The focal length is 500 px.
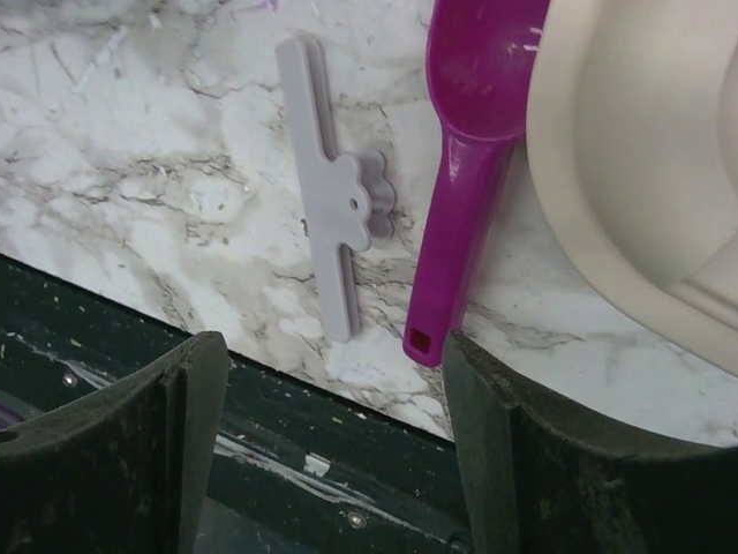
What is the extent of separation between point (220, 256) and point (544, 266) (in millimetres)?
177

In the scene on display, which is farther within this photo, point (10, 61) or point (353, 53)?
point (10, 61)

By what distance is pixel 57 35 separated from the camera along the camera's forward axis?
0.278 meters

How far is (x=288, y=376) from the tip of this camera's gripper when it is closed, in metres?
0.163

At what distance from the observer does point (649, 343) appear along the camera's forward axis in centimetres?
22.2

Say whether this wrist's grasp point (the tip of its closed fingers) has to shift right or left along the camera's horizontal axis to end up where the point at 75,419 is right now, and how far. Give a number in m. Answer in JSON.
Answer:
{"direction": "left", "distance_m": 0.039}

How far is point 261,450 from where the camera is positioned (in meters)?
0.328

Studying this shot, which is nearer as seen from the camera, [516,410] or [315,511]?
[516,410]

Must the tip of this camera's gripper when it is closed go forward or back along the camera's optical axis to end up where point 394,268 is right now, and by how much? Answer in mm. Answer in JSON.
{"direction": "forward", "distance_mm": 104}

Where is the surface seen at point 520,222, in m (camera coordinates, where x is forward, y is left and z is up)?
(0.225, -0.067, 0.024)

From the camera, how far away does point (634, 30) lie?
0.358 feet

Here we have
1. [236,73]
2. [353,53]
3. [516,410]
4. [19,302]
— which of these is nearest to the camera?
[516,410]

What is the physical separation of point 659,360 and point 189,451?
0.201m

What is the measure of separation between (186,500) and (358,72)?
0.189 m

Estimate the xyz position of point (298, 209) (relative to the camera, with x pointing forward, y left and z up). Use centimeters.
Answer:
(26.1, 3.7, 3.5)

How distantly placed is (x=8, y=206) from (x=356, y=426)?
0.937 ft

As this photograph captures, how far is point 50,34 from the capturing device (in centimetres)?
28.0

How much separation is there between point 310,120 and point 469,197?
90 millimetres

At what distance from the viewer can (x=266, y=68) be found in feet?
0.794

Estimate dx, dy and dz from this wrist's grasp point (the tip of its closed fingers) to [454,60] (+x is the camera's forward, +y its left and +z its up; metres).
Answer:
(0.043, -0.043, 0.102)

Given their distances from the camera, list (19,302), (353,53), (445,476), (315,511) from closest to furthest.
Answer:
(353,53) < (445,476) < (315,511) < (19,302)

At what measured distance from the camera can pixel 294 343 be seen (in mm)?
290

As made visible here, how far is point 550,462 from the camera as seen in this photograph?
0.069 meters

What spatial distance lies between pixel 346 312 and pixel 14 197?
0.256 m

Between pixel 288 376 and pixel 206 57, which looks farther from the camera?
pixel 288 376

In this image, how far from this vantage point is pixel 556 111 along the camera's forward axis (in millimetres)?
130

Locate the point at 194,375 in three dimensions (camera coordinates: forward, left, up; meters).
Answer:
(0.116, 0.041, -0.023)
